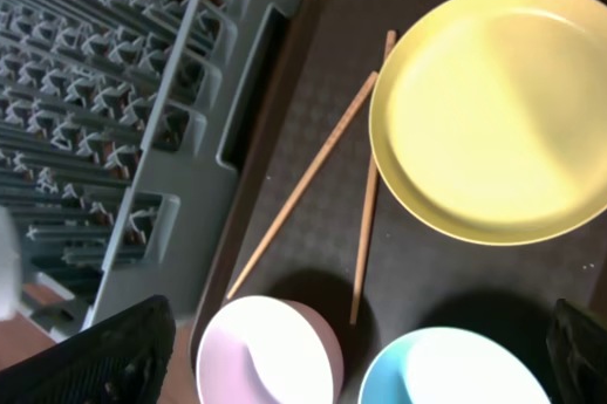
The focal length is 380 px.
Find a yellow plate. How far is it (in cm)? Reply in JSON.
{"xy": [515, 105], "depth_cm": 27.4}
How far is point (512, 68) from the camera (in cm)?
27.6
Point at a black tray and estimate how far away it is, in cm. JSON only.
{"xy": [442, 281], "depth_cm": 28.0}
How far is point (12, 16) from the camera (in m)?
0.512
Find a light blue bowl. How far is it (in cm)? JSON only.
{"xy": [442, 364], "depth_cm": 27.0}
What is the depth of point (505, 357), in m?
0.227
